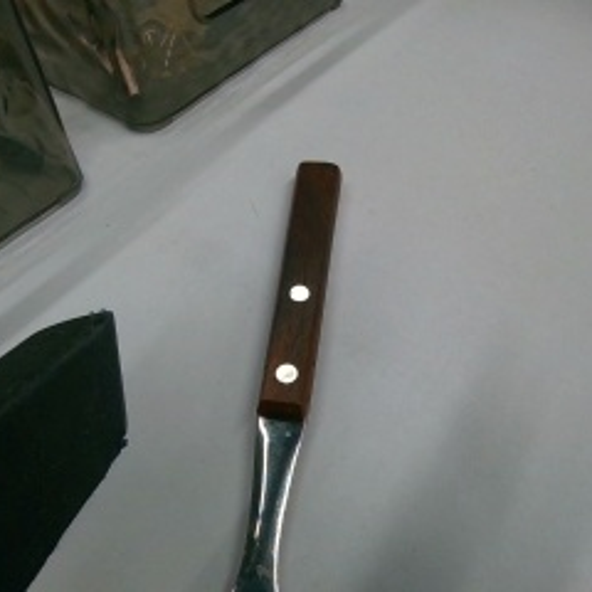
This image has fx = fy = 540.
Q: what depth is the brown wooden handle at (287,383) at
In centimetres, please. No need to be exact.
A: 14 centimetres from the camera.
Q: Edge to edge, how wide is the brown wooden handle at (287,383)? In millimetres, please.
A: I'd put it at 13 millimetres.
